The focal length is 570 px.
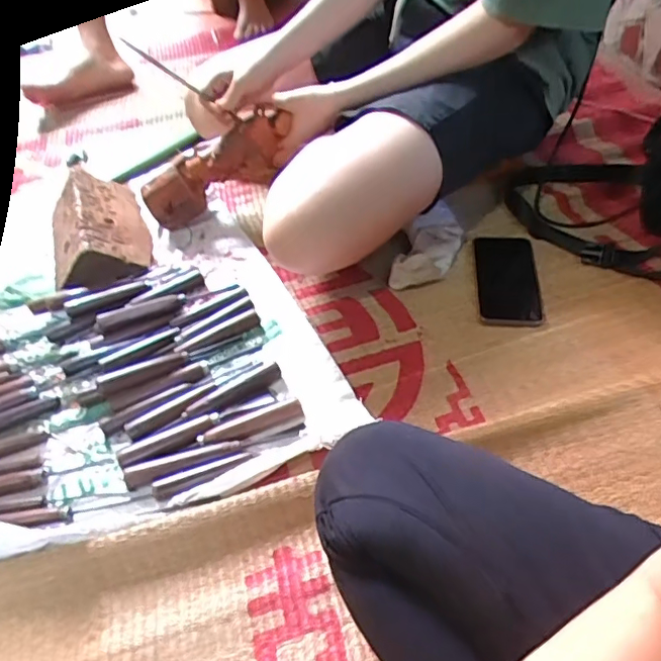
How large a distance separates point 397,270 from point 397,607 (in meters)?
0.408

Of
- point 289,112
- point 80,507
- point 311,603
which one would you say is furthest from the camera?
point 289,112

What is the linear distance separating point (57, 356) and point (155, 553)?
289 millimetres

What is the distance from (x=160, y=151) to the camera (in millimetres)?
1004

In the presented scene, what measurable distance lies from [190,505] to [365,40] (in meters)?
0.687

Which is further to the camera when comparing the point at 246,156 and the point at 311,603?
the point at 246,156

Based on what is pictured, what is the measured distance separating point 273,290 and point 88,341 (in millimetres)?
233

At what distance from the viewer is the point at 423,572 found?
39.0cm

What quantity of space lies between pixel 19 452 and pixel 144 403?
133mm

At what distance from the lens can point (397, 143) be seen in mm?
619

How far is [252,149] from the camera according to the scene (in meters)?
0.750

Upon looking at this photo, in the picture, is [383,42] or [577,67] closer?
[577,67]

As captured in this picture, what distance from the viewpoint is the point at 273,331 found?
698mm

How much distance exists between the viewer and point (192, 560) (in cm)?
53.3

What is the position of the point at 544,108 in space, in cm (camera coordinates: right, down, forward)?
(27.7, -28.8, 73.6)

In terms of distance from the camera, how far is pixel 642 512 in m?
0.529

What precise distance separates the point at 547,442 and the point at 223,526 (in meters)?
0.330

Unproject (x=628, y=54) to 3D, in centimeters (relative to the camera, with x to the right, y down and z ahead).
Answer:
(55.1, -51.1, 105.0)

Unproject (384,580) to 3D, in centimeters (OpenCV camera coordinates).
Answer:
(3.8, 17.7, 40.2)

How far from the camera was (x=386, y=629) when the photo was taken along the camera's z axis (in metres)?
0.402

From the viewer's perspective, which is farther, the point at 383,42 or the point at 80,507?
the point at 383,42

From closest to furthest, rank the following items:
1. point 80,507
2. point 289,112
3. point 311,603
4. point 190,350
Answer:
point 311,603, point 80,507, point 190,350, point 289,112

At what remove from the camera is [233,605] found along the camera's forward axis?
49.8cm
